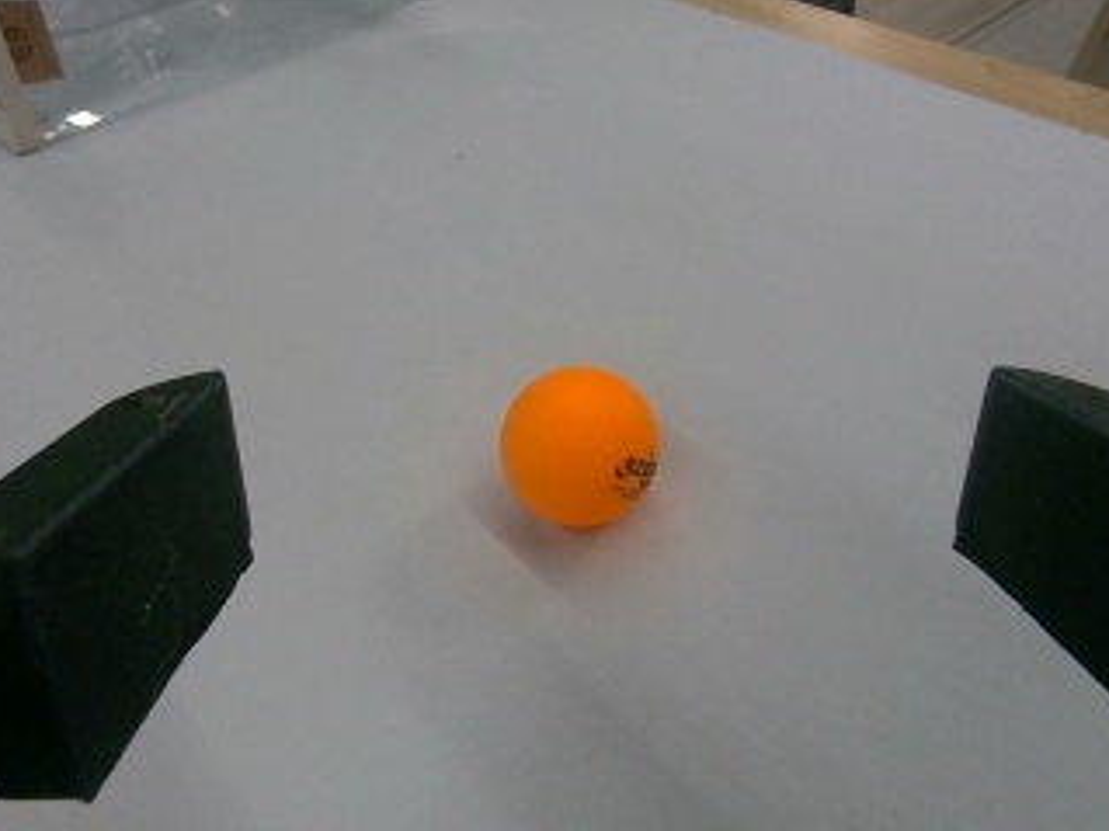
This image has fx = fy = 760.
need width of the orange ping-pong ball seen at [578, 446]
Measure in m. 0.04 metres
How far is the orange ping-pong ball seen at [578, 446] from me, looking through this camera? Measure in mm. 177 millimetres
